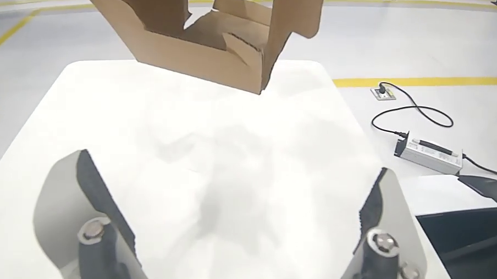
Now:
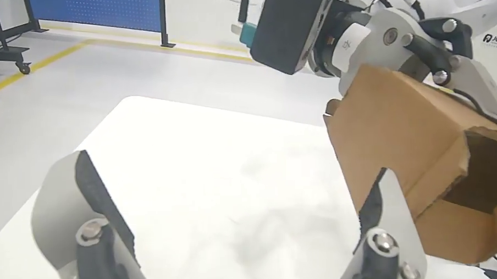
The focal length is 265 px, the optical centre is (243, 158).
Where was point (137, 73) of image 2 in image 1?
[93, 38]
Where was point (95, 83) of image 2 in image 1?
[52, 57]
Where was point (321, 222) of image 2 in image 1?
[278, 155]
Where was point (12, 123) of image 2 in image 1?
out of view
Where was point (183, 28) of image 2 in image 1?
out of view
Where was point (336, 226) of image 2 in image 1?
[294, 156]
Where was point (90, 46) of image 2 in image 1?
[37, 18]
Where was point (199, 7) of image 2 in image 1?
out of view
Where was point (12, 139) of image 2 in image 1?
out of view
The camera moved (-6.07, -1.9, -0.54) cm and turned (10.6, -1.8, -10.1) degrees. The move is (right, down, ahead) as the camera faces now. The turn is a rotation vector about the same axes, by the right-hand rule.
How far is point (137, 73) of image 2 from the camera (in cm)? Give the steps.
Same point in image 1: (93, 38)
Lens distortion: small
With the camera's turn undone = (93, 38) rotated by (-10.6, 1.8, 10.1) degrees = (131, 73)
Shift in x = 131 - 137 = -6 px, too small to triangulate
Depth: about 228.2 cm
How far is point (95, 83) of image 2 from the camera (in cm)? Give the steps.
Same point in image 1: (52, 57)
Lens distortion: too large to triangulate
Depth: about 202.0 cm
